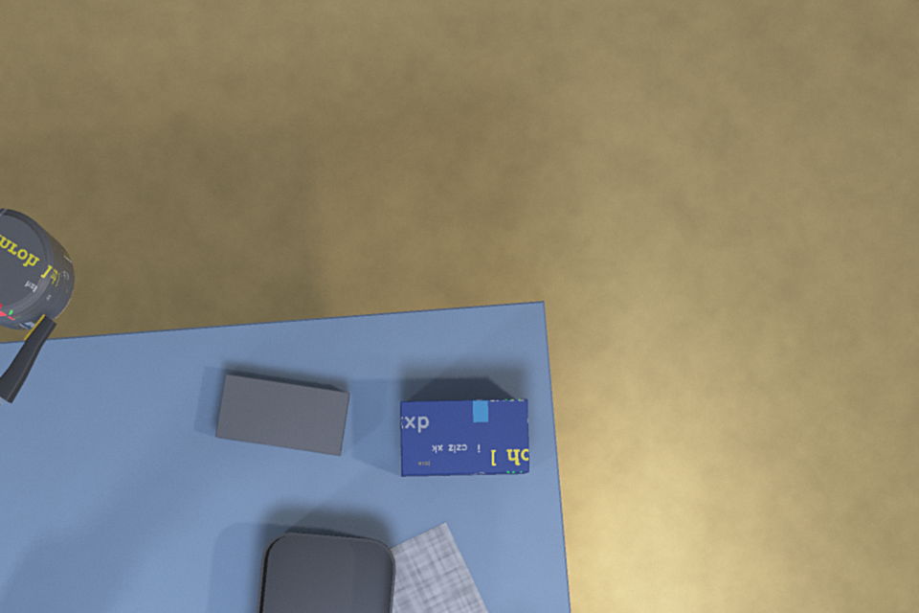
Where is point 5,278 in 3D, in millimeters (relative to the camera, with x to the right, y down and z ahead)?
(-341, -21, 1432)

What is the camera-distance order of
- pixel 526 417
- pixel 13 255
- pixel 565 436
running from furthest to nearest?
pixel 565 436
pixel 526 417
pixel 13 255

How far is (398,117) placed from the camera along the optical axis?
2.622 metres

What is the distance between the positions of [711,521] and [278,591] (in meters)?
0.959

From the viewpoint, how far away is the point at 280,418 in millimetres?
1758

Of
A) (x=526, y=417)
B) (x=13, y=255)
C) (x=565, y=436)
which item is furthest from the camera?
(x=565, y=436)

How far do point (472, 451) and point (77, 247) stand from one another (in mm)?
1041

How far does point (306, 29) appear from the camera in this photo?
2.631 metres

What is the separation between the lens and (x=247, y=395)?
5.772 feet

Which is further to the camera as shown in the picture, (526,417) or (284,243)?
(284,243)

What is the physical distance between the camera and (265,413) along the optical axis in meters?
1.758

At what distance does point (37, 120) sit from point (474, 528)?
1.110m

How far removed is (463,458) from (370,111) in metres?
1.002

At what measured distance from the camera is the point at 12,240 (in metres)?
1.436

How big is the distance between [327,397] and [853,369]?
1073 millimetres

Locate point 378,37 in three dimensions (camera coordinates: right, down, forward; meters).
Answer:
(-0.112, -0.371, 2.633)

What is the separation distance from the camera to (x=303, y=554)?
5.805 feet

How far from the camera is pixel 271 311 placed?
8.481ft

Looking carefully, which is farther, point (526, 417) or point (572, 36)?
point (572, 36)

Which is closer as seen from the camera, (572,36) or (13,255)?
(13,255)

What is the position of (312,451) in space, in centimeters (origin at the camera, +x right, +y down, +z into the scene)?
(-13.6, 13.4, 176.1)

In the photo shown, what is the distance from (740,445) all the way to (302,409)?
98.7 centimetres

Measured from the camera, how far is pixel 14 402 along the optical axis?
5.837 ft
